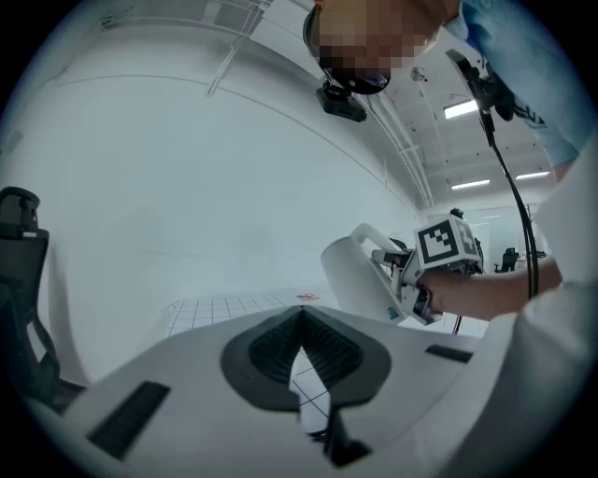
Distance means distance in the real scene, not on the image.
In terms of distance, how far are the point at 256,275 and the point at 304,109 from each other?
1.314m

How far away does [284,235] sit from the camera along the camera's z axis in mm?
894

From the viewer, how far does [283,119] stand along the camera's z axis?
0.818 meters

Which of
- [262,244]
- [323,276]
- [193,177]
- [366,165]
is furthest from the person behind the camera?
[366,165]

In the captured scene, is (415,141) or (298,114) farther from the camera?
(415,141)

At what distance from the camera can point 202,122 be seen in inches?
21.23

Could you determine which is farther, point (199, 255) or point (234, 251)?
point (234, 251)

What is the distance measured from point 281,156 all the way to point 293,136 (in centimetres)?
21.1

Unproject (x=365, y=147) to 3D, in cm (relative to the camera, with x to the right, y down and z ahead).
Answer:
(81.5, -112.2, 145.6)

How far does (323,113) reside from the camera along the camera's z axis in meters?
1.032

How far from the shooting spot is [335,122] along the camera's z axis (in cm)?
113.2

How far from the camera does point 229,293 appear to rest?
2.277 ft

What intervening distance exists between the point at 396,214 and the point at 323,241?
1.770m

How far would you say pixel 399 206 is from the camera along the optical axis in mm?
2125

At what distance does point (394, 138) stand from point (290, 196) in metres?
2.709

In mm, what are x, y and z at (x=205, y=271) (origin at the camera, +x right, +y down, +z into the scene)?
(-480, 169, 630)

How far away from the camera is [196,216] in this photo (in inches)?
23.37

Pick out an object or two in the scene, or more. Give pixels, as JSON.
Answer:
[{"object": "kettle", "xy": [360, 275]}]
